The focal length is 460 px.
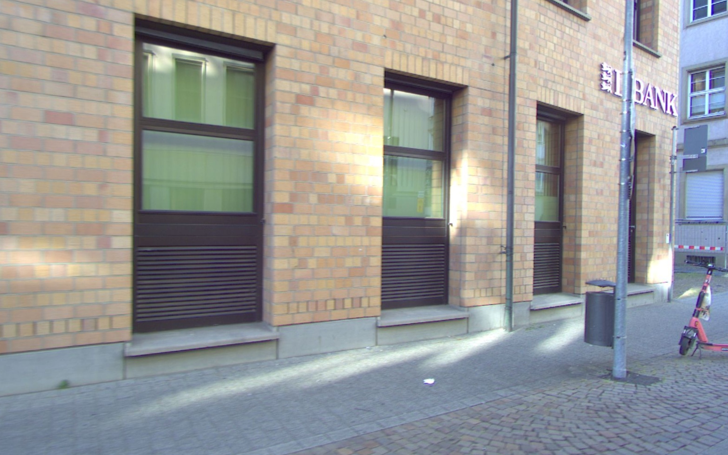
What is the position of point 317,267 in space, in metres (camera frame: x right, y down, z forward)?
(-0.56, 0.47, 5.53)

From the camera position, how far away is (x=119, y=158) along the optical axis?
433 centimetres

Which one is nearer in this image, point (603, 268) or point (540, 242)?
point (540, 242)

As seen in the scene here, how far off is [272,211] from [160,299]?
1534 millimetres

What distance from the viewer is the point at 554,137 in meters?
8.88

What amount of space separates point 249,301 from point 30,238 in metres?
2.31

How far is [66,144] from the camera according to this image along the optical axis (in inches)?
160

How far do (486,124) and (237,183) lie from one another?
3781mm

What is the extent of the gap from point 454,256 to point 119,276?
14.9 feet

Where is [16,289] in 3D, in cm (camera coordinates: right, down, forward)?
(-309, 53, 388)

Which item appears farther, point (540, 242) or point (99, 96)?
point (540, 242)

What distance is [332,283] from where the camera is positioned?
5.60 meters

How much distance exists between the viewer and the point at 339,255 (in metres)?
5.71

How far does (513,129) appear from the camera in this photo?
7344mm

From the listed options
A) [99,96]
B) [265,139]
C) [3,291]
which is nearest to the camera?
[3,291]

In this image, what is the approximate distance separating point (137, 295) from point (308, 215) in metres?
2.06

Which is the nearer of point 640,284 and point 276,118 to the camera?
point 276,118

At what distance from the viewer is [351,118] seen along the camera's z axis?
572cm

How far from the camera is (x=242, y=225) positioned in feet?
17.6

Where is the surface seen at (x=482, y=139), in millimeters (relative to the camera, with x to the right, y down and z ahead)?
(1755, -1254, 6934)

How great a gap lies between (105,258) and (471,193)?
4882 mm

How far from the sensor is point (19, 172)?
3.88 meters

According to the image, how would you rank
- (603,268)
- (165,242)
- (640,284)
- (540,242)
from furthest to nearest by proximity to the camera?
(640,284)
(603,268)
(540,242)
(165,242)
